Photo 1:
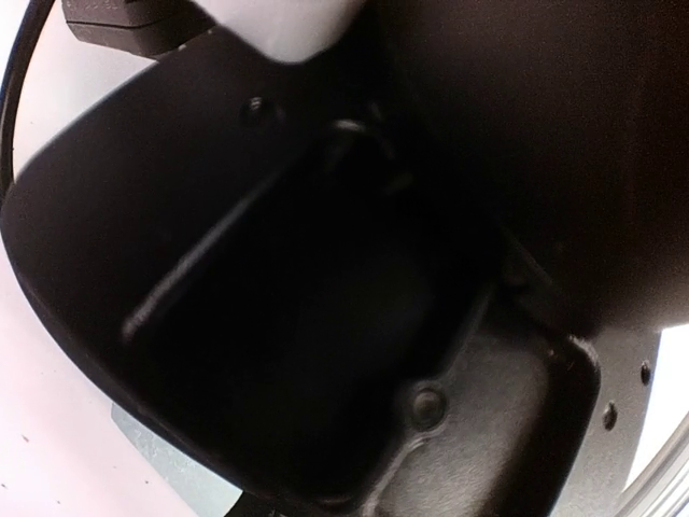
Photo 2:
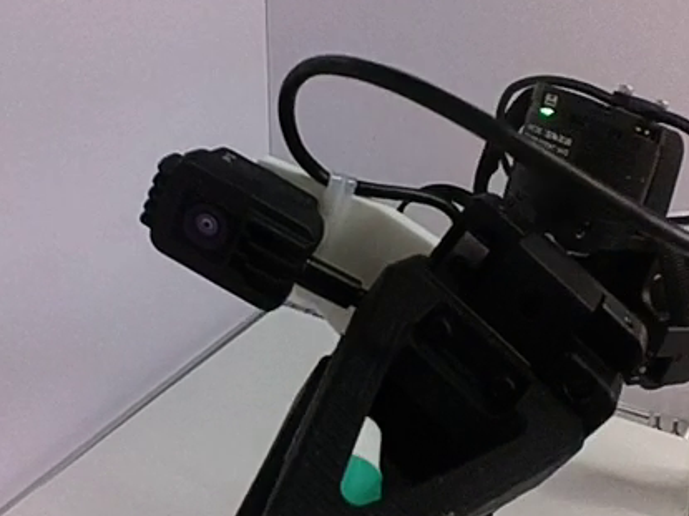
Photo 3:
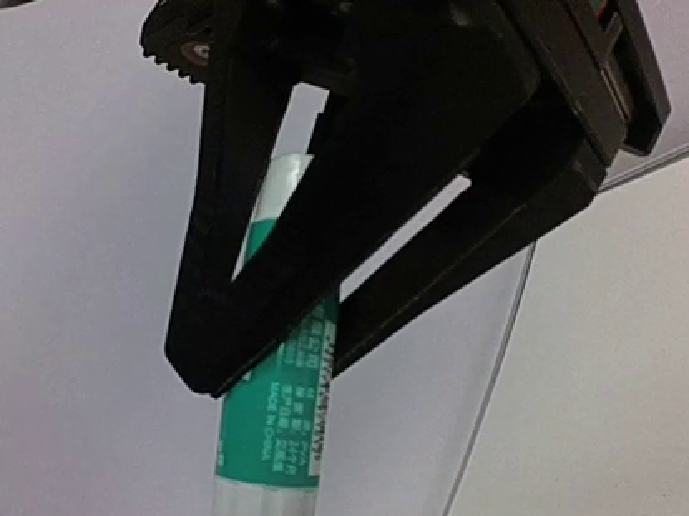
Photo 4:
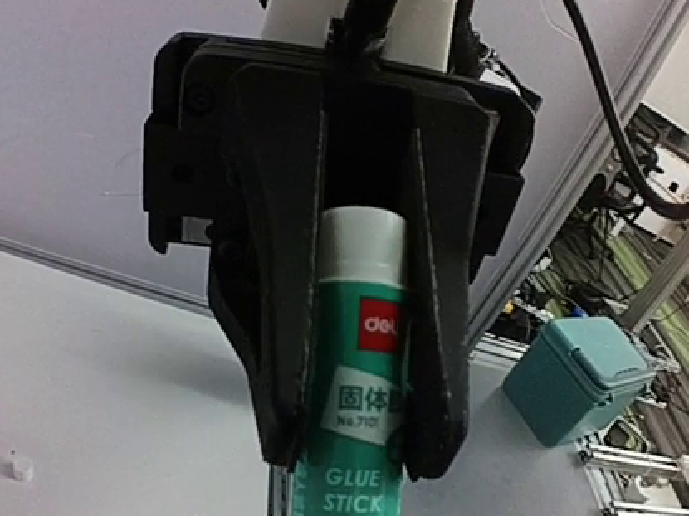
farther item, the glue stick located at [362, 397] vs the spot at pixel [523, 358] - The spot at pixel [523, 358].
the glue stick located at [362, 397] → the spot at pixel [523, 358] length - 85.9 cm.
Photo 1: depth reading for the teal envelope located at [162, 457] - 15.2 cm.
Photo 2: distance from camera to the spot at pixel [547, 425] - 12.2 cm.
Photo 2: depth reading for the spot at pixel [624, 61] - 60.0 cm.
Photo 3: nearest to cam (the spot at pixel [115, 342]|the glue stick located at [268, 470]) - The glue stick located at [268, 470].
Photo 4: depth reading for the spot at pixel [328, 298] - 9.3 cm.
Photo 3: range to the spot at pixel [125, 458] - 53.5 cm.
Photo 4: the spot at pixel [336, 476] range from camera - 8.4 cm.
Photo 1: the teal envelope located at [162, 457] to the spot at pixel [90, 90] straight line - 17.6 cm.
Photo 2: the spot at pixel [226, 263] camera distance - 17.3 cm.
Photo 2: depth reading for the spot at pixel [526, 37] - 64.9 cm.
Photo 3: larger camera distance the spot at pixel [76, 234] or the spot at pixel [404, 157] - The spot at pixel [76, 234].
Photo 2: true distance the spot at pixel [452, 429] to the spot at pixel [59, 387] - 62.6 cm.
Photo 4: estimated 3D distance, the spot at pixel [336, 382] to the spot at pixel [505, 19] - 67.1 cm.
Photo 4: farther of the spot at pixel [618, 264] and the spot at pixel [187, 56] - The spot at pixel [618, 264].
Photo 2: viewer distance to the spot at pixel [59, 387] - 62.0 cm.
